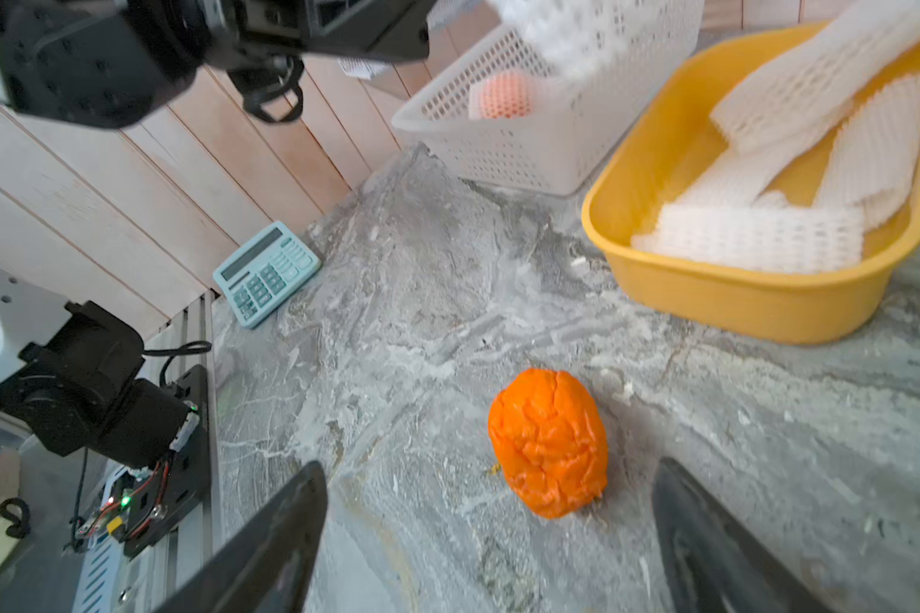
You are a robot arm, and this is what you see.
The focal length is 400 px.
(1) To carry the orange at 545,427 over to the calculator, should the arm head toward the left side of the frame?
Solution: yes
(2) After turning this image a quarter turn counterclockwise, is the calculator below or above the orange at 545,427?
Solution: below
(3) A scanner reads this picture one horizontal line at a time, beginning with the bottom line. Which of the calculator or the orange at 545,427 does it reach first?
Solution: the orange
